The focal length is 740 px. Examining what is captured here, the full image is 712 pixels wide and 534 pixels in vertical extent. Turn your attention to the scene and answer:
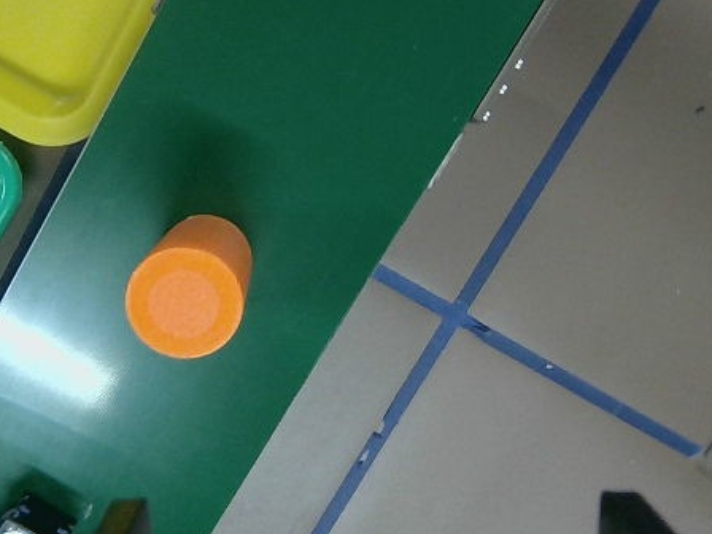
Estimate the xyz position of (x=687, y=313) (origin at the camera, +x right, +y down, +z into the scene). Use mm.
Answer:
(204, 29, 468)

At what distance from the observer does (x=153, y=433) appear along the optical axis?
369 millimetres

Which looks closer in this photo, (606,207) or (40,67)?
(40,67)

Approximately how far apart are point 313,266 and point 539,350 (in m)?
0.17

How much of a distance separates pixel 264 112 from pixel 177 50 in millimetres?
48

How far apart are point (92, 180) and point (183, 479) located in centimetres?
15.7

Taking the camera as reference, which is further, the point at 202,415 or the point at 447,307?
the point at 447,307

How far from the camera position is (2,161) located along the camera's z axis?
0.38 metres

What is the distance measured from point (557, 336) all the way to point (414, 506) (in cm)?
14.0

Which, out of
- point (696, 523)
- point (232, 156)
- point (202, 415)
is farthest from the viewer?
point (696, 523)

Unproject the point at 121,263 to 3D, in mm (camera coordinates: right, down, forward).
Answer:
(-113, -2, 349)

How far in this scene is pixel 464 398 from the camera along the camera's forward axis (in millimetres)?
462

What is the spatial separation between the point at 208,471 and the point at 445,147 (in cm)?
20.1

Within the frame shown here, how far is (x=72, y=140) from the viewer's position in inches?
14.72

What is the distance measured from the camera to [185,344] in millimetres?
292

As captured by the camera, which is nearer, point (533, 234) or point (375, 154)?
point (375, 154)

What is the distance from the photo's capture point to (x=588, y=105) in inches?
16.99

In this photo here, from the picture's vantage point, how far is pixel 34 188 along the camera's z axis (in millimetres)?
404

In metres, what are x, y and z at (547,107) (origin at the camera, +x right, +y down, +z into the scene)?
(0.110, -0.092, 0.428)

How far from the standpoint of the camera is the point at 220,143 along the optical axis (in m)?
0.34

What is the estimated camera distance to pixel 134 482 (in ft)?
1.23

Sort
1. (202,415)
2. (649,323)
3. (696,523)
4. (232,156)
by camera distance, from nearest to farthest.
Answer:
(232,156), (202,415), (649,323), (696,523)

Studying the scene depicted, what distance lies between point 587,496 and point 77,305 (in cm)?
34.0
